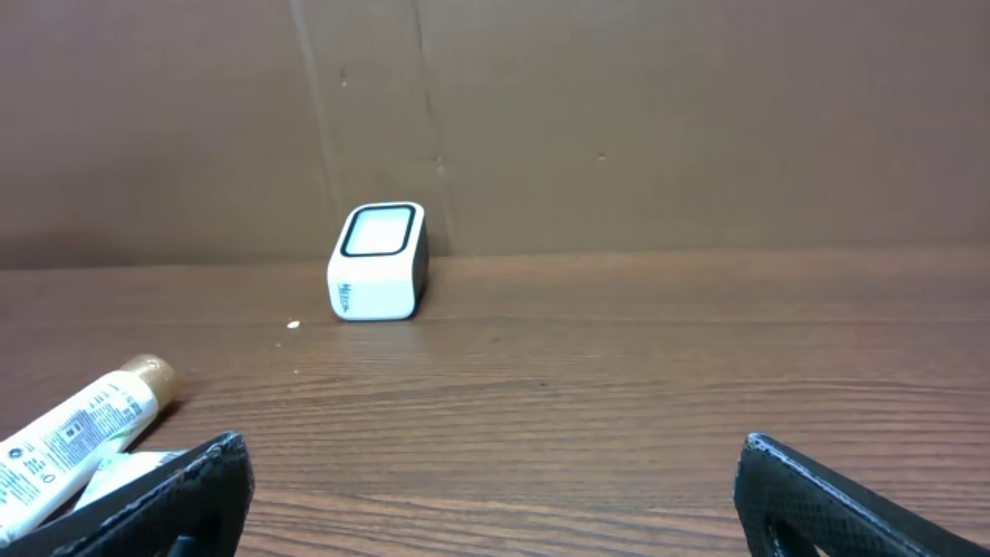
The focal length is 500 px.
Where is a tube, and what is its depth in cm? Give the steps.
Pixel: (53, 454)
Opposite edges: (48, 414), (95, 467)
Span in pixels = √((95 - 48)² + (467 - 414)²) = 71 px
True span ≈ 4.8 cm
Depth = focal length × true span / span in pixels = 500 × 4.8 / 71 = 33.8 cm
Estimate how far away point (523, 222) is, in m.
0.629
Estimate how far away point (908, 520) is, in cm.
6.2
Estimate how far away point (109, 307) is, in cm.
61.7
